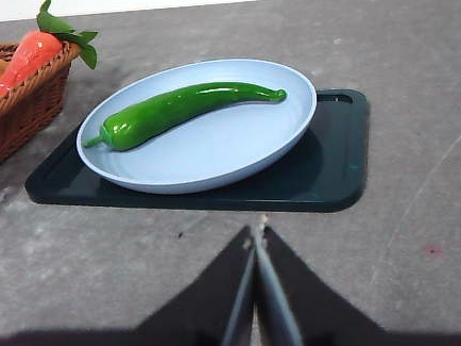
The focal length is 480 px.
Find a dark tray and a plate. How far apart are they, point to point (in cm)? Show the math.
Dark tray: pixel (319, 176), depth ≈ 34.4 cm
Plate: pixel (222, 146), depth ≈ 39.4 cm
Gap across the image ≈ 7.6 cm
Depth gap = 39.4 − 34.4 = 5.0 cm
Distance = √(gap across the image² + depth gap²) = √(7.6² + 5.0²) = 9.1 cm
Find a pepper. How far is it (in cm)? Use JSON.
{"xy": [142, 120], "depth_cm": 40.4}
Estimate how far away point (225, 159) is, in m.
0.375
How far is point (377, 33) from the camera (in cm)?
55.1
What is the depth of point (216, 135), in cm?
40.9
